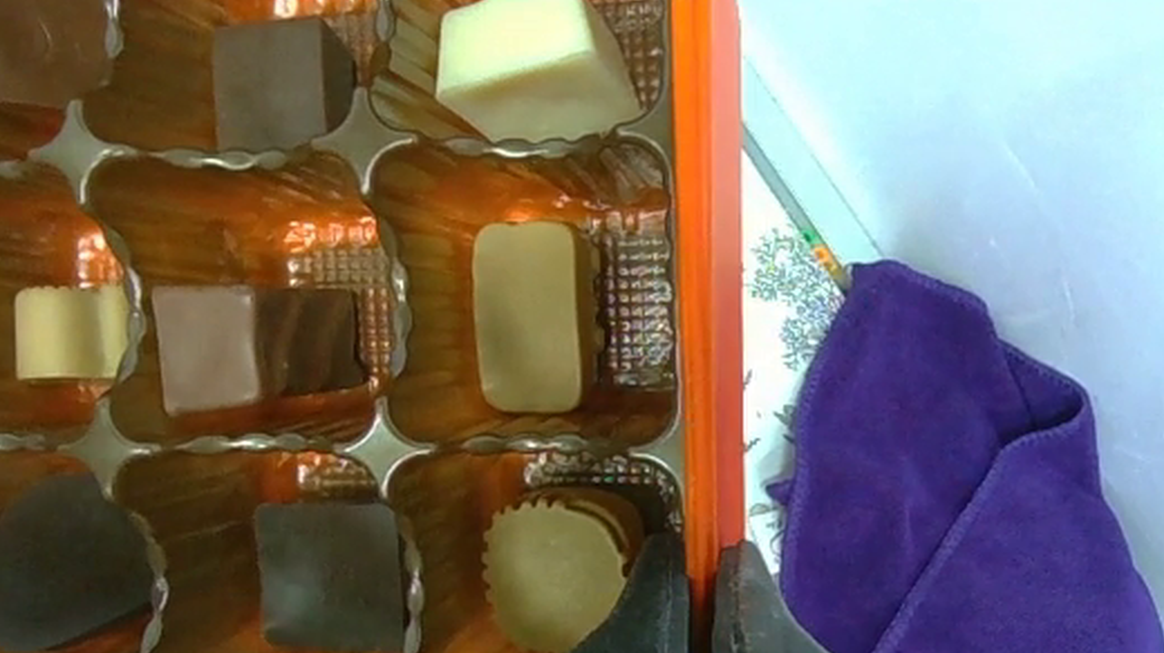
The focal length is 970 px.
- Which side of the cream block at pixel column 72, row 318 would I tap, right or left as seen in the image, to move it farther from the cream cube at pixel column 533, row 74?
= right
- In the camera's image, would moving the cream block at pixel column 72, row 318 straight to the left head it toward the cream cube at pixel column 533, row 74?
= no
- A puck slides from the purple cloth at pixel column 963, row 582 horizontally toward the right border of the image. Will it go over the image's central vertical line?
= no
- With scissors working up from the picture's bottom, which of the cream block at pixel column 72, row 318 or the cream cube at pixel column 533, row 74 do they reach first?
= the cream block
